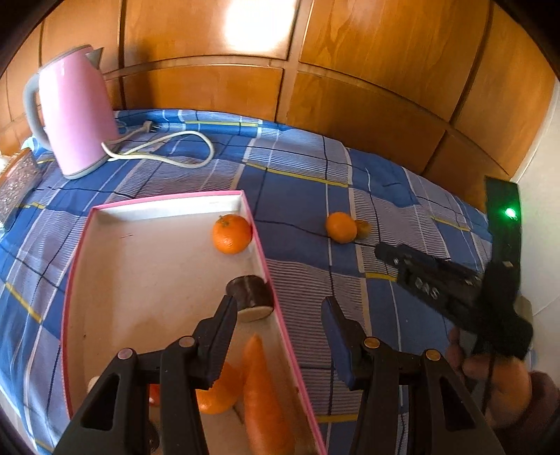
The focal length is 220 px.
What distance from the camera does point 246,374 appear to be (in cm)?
13.2

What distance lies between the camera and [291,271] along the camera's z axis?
21.7 cm

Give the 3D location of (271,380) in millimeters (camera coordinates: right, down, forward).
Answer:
(-5, 98, 132)

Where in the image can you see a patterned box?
(16,182)

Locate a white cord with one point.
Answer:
(168, 154)

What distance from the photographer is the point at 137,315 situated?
15.4cm

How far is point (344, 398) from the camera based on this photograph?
0.469 ft

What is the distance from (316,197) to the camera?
303mm

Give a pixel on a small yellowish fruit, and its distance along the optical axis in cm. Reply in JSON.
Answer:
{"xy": [363, 229], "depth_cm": 25.5}

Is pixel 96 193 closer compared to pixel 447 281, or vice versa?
pixel 447 281

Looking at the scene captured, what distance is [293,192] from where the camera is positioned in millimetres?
299

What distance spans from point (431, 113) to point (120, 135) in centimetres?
66.7

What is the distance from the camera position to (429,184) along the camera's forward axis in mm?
396

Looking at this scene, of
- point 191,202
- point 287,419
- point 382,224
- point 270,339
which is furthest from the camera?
point 382,224

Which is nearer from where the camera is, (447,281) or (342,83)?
(447,281)

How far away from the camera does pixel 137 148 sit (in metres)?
0.31

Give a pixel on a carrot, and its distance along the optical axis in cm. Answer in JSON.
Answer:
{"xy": [264, 396], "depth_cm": 12.1}

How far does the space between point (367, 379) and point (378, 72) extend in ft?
1.54

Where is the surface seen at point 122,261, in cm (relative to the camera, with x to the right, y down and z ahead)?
(-16.1, 1.8, 18.0)

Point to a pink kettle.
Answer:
[75, 112]

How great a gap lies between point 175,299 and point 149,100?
1.474 ft

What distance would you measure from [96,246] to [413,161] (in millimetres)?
625

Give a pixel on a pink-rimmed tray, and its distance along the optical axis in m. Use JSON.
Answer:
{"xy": [159, 205], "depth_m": 0.210}
